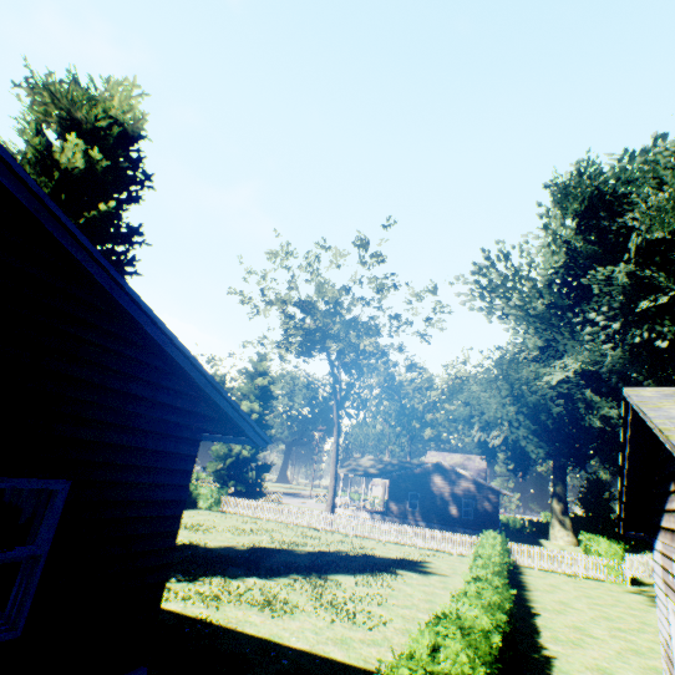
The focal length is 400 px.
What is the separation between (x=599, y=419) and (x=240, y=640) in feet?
109

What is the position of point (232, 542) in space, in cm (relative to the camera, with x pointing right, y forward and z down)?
(-565, 2165, 1114)

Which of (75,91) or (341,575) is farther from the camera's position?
(75,91)

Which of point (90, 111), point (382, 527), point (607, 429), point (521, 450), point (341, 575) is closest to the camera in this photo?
point (341, 575)

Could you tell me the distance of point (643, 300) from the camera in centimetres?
1239

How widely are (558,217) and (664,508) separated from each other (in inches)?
454

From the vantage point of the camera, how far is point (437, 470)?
37.4 metres

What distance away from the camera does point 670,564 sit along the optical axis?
21.5 feet

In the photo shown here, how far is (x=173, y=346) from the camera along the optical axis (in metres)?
5.71

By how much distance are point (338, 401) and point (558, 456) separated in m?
22.0

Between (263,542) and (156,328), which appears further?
(263,542)

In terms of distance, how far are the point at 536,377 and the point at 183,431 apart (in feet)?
114

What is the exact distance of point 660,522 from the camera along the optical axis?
287 inches

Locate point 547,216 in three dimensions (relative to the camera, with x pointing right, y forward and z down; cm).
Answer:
(890, 1654, -510)

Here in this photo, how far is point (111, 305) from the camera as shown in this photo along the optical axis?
5.29m

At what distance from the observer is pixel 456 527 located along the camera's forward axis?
35.0 m

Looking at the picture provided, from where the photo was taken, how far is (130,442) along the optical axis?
5.66 metres

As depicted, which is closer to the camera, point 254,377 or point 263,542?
point 263,542

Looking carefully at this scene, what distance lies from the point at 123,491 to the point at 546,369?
3697cm

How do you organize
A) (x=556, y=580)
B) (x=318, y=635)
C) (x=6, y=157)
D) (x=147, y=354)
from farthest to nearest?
1. (x=556, y=580)
2. (x=318, y=635)
3. (x=147, y=354)
4. (x=6, y=157)

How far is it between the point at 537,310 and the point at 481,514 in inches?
990

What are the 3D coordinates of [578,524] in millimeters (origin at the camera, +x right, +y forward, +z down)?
(32538, 51635, 25340)

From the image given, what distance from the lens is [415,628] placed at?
11.8 meters
